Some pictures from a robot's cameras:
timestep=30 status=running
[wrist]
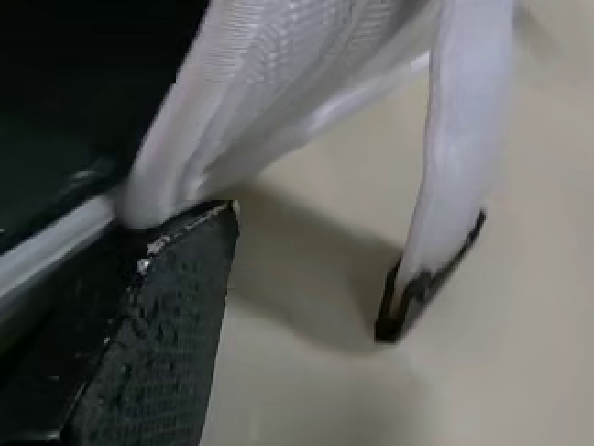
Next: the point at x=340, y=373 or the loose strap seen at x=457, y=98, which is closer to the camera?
the loose strap seen at x=457, y=98

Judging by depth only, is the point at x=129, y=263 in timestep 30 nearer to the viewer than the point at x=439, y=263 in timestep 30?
yep

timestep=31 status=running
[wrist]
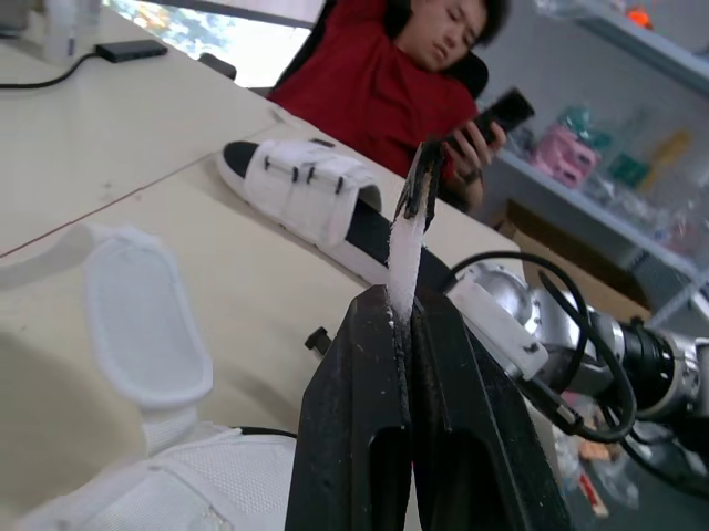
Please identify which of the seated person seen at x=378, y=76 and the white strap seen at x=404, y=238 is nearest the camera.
the white strap

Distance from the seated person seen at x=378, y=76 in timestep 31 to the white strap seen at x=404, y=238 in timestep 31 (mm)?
roughly 955 millimetres

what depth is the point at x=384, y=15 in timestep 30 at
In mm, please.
roughly 96 millimetres

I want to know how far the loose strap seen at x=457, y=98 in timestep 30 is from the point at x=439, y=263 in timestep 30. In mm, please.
roughly 31 millimetres

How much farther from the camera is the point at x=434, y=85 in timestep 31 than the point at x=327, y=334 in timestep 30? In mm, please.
888 millimetres

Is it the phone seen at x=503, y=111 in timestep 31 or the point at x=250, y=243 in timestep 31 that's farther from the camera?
the phone seen at x=503, y=111 in timestep 31

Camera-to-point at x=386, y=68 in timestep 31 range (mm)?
roughly 963 millimetres

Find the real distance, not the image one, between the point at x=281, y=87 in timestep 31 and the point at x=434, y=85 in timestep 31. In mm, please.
roughly 354 millimetres

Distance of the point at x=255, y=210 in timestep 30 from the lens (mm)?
roughly 112 millimetres

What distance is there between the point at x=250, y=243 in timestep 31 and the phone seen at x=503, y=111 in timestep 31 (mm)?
roughly 605 millimetres

